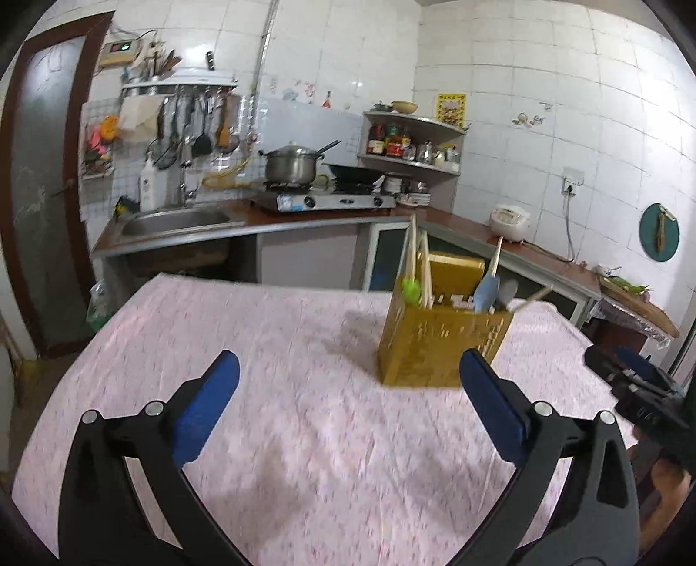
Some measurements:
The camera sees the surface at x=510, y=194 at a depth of 1.51 m.
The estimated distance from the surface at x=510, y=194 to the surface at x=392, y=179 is 0.87 m.
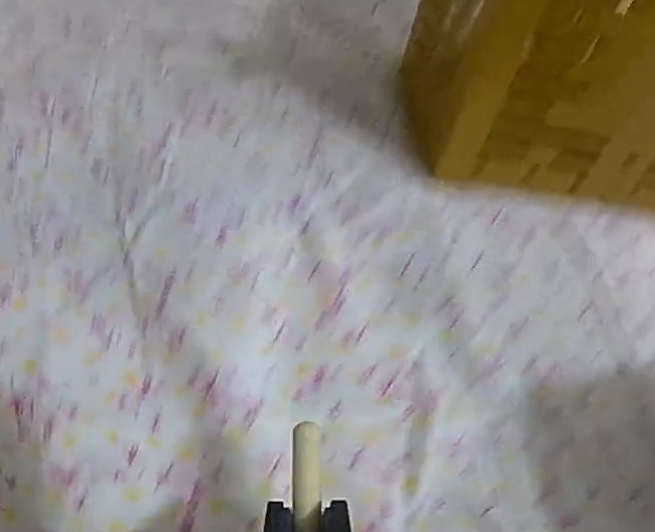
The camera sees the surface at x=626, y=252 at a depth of 0.24 m.
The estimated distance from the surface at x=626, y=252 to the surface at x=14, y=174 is 0.24 m.
